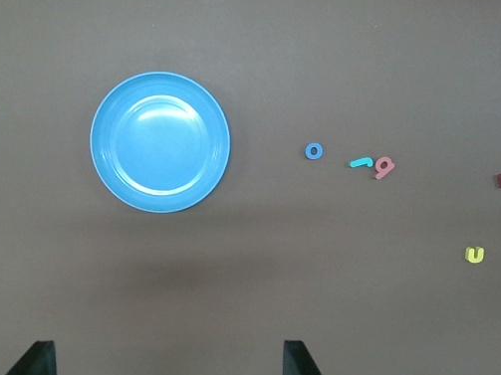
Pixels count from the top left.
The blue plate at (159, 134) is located 43.0 cm from the end effector's fingertips.
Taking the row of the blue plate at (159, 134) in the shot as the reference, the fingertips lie below it.
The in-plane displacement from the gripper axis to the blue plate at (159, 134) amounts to 4.2 cm to the left and 12.6 cm up.
